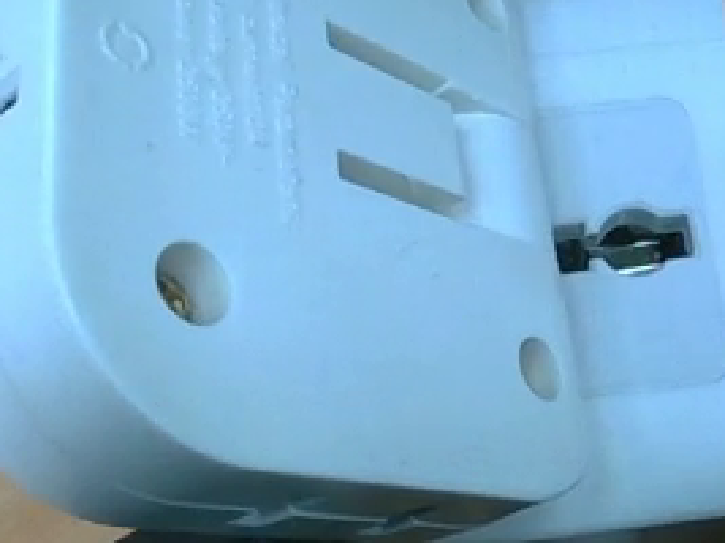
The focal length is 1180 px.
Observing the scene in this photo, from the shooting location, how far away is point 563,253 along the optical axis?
4.91 inches

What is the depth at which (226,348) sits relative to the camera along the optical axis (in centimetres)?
8.1

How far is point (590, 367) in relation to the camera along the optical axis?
11.8cm

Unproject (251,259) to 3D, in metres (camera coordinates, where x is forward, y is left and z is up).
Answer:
(0.086, 0.007, 0.001)

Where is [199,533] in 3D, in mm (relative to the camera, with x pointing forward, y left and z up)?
(98, 12, -21)

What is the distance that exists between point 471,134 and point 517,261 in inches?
0.54

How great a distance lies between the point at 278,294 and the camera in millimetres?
87

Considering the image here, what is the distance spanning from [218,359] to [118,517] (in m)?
0.014

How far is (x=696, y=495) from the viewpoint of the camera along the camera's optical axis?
0.113 metres

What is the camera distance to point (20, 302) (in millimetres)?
77

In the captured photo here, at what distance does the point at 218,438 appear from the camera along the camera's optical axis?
7.8 centimetres

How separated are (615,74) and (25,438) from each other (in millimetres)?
80

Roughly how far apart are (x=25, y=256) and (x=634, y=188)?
0.234 ft

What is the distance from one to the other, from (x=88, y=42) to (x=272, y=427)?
2.9 centimetres

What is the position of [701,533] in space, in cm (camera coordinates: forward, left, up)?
(12.1, -3.6, -2.8)

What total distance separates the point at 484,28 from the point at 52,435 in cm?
6.2

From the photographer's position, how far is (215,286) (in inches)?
3.32

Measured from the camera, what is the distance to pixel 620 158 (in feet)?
0.422
